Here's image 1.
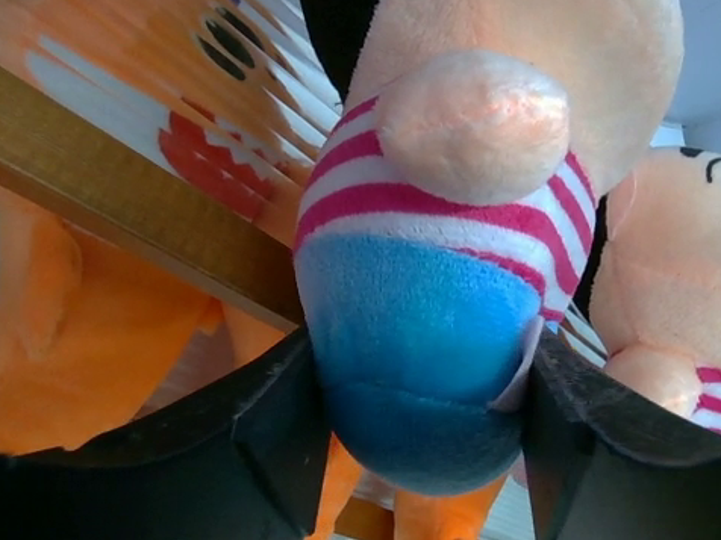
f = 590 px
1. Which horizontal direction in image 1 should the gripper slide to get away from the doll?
left
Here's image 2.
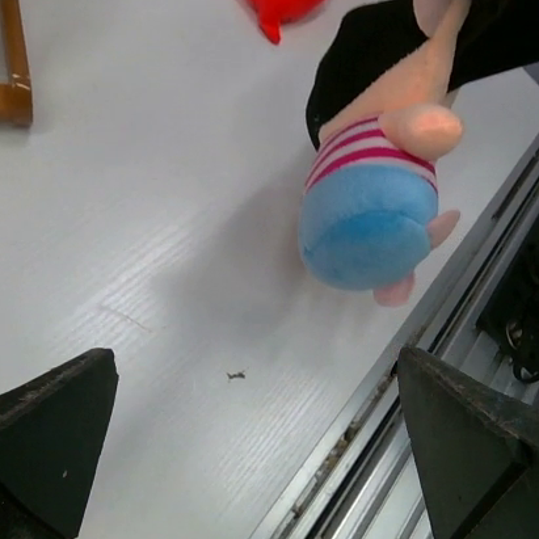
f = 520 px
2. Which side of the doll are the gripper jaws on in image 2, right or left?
left
